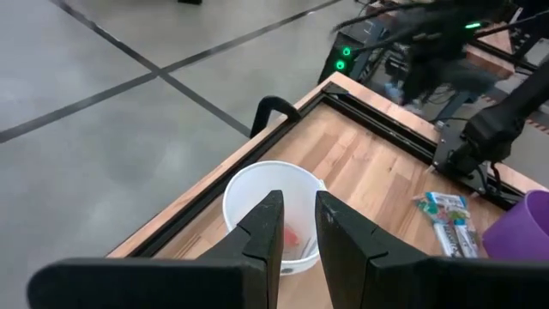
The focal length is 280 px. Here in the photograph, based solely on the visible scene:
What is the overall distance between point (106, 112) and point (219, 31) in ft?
4.960

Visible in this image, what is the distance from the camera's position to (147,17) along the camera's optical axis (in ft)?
8.513

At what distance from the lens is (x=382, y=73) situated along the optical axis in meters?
2.599

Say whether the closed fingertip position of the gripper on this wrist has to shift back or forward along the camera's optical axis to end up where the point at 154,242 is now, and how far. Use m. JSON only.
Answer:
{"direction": "forward", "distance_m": 0.272}

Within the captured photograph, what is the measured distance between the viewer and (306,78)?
2.538 meters

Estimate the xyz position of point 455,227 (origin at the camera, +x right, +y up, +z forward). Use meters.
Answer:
(0.342, -0.135, 0.524)

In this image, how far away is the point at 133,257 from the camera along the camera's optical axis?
0.365 meters

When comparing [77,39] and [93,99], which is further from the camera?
[77,39]

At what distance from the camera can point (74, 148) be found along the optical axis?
147.0 centimetres

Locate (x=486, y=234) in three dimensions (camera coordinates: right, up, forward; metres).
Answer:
(0.414, -0.153, 0.540)

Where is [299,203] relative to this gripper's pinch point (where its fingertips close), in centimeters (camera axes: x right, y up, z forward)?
(2.5, -5.2, 30.8)

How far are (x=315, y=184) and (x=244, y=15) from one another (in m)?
3.216

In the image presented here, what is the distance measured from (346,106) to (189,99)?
148.8cm

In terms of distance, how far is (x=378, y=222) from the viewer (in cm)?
51.4

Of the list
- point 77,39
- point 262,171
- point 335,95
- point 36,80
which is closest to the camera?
point 262,171

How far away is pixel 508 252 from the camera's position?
1.617 feet

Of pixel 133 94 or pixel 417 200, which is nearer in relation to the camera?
pixel 417 200

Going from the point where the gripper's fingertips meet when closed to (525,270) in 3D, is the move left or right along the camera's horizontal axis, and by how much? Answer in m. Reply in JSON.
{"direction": "right", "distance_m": 0.022}

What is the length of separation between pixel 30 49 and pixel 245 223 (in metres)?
2.622

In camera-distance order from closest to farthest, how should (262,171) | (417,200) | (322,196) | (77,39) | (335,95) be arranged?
1. (322,196)
2. (262,171)
3. (417,200)
4. (335,95)
5. (77,39)

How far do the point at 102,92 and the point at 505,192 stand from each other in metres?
2.104

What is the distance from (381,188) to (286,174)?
0.270 meters

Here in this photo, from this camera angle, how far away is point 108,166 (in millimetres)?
1451

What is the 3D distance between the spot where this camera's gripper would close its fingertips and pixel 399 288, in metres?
0.063

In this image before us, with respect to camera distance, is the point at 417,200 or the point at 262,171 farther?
the point at 417,200

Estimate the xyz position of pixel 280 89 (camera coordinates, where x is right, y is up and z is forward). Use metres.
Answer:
(0.039, 0.558, 2.317)

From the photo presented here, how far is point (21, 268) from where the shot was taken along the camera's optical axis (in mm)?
1064
